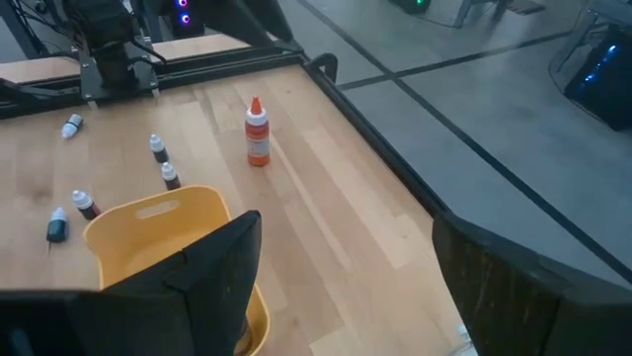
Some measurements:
Compared with the jaws, the white cap near column 82, row 199 is off to the left.
In the left-right direction, the bottle near column 258, row 128 is displaced from the claw by nine centimetres left.
The approach depth from the fingertips to the bottle near column 258, row 128 is about thirty-six centimetres.
Counting only the direction the gripper points, the white cap near column 82, row 199 is ahead of the jaw tips by twenty-seven centimetres.
